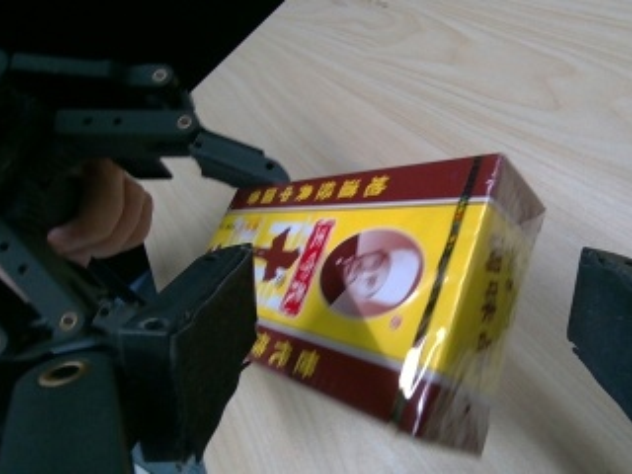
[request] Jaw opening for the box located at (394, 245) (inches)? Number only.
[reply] 2.3
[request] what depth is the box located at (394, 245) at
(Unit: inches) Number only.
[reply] 4.0
